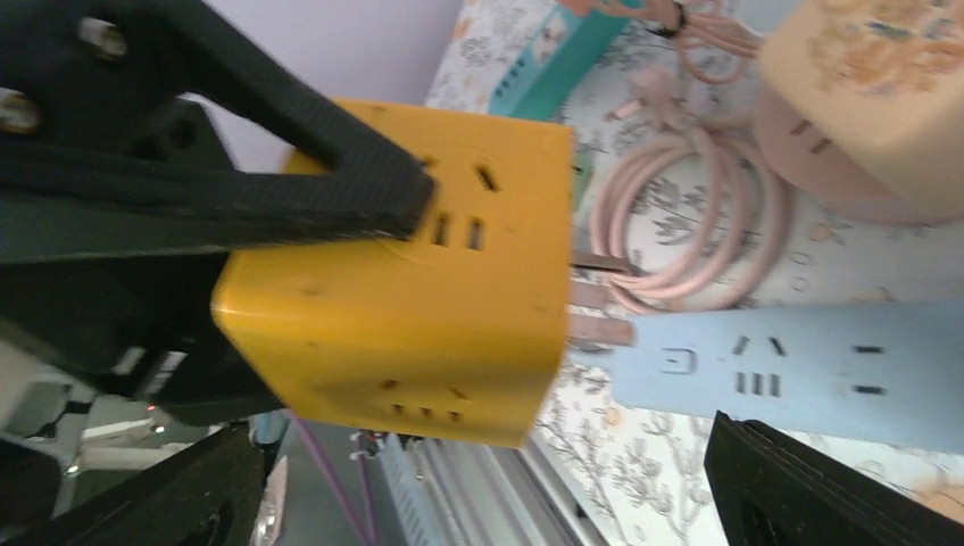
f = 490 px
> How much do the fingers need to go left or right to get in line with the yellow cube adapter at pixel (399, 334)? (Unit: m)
left 0.016 m
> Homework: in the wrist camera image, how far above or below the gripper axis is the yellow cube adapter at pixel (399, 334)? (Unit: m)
up 0.029 m
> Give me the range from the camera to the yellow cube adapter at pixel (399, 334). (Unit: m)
about 0.080 m
